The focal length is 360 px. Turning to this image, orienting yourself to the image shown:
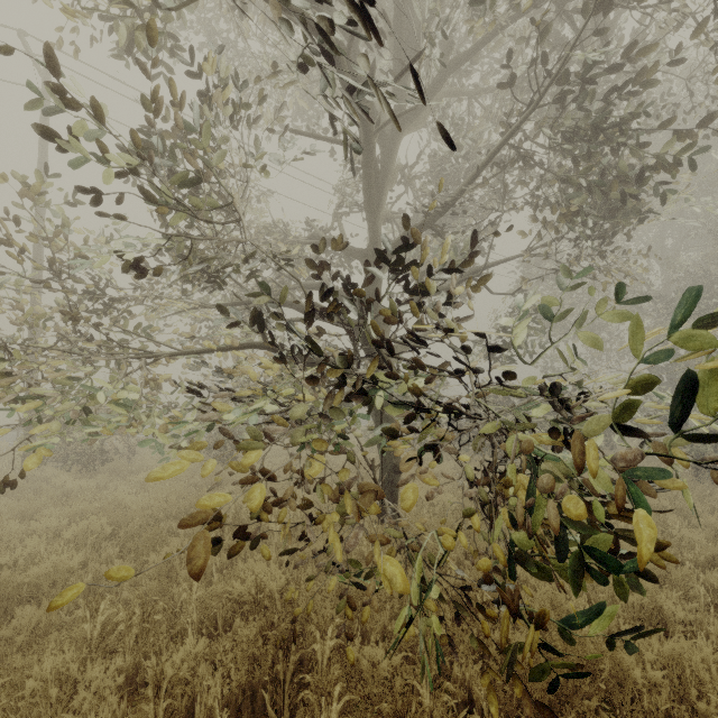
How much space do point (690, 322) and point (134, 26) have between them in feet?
49.6

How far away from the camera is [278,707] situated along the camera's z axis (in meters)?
3.12

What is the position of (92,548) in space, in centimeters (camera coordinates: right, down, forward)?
(-442, 313, 595)

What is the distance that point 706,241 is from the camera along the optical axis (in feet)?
53.6

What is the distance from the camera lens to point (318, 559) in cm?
548

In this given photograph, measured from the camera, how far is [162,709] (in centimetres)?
270

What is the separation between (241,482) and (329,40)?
275 cm

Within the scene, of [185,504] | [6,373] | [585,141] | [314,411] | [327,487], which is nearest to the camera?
[327,487]

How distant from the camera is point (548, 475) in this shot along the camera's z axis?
1423 millimetres

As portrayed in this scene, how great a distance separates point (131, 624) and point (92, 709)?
23.3 inches

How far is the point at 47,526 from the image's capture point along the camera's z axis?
630 centimetres

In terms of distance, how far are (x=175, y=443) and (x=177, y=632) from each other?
2.54 meters

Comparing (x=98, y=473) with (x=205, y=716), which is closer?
(x=205, y=716)

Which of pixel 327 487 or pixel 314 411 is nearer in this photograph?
pixel 327 487

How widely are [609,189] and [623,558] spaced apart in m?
4.73

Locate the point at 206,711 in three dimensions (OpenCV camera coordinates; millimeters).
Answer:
(-1234, 2864, 2914)

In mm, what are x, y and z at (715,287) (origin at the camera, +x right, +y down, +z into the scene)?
(13084, -2617, 13188)

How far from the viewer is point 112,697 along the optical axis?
3057 millimetres

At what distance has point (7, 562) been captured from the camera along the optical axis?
5105 millimetres

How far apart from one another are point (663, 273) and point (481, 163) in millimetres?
16740

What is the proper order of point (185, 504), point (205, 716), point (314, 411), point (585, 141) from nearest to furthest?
point (205, 716) < point (585, 141) < point (185, 504) < point (314, 411)

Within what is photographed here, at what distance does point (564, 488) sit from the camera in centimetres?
128

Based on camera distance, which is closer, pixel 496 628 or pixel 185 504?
pixel 496 628
